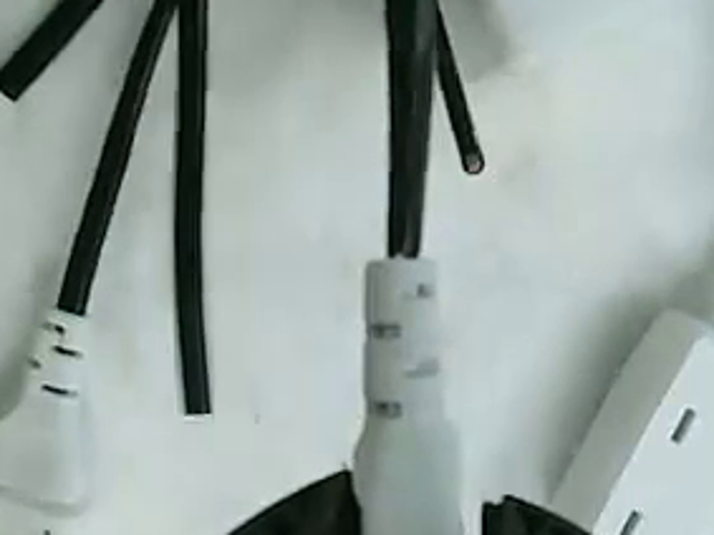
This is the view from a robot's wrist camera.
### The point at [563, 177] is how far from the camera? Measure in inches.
8.3 in.

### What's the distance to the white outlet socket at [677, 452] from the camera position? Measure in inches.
7.9 in.

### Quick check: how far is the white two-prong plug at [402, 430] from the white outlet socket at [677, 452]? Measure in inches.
3.6 in.

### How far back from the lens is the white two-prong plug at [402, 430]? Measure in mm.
129 mm.

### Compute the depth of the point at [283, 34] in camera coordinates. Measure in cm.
20.3 cm.

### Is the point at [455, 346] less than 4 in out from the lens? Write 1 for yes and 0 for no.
0

